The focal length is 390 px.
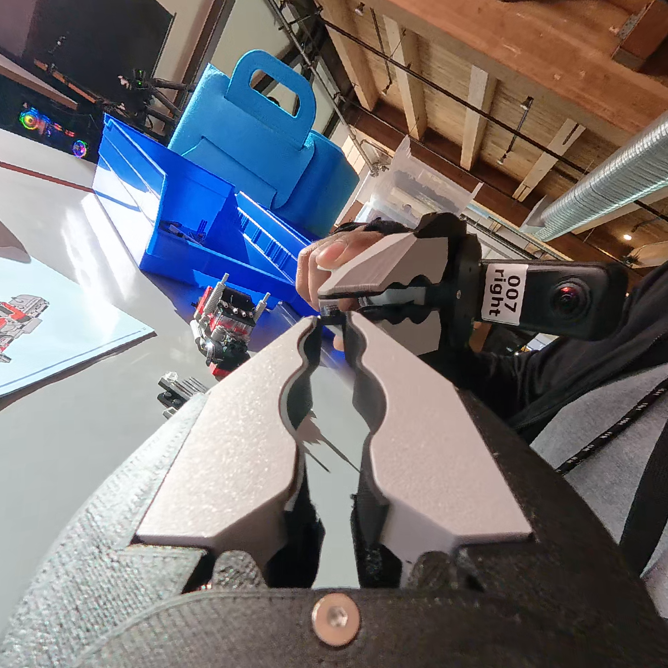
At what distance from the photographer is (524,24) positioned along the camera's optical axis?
3.385 m

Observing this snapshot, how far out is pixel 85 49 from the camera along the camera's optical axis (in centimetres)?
367.0

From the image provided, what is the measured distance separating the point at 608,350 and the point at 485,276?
0.508 feet

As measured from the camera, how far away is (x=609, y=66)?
3.242 m

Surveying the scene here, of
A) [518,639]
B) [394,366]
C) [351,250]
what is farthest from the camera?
[351,250]

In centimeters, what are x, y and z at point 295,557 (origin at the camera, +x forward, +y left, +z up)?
(19.4, 2.0, -11.7)

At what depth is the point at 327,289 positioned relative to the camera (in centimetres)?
15.8

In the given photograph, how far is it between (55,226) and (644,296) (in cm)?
55.3

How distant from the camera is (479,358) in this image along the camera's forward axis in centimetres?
39.7

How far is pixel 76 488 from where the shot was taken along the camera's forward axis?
16.6cm

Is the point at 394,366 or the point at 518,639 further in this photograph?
the point at 394,366

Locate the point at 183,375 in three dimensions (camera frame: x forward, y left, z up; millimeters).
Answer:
(291, 113, -32)

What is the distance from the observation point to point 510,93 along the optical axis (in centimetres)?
497.9

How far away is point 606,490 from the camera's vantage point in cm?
22.2

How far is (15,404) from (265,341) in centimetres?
27.0

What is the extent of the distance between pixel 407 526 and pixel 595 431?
258 millimetres

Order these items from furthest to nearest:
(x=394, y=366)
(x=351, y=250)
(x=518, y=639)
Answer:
1. (x=351, y=250)
2. (x=394, y=366)
3. (x=518, y=639)

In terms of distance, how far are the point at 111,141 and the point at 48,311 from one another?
1.204 feet

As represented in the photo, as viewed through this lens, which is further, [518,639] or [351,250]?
[351,250]

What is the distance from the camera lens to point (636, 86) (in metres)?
3.203

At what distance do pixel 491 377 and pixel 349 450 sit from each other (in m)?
0.175

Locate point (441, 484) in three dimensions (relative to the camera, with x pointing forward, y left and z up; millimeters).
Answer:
(71, -20, -28)
